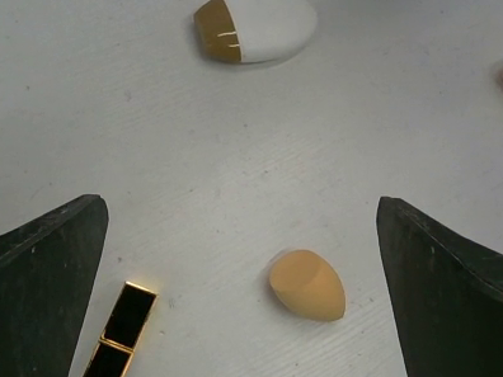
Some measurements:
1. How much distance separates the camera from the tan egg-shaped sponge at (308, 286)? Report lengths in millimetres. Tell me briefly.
Its depth is about 318mm.
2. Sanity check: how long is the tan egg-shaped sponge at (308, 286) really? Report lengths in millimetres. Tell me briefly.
Probably 56mm.
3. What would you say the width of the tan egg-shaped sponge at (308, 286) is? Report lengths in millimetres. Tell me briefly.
39mm or so.
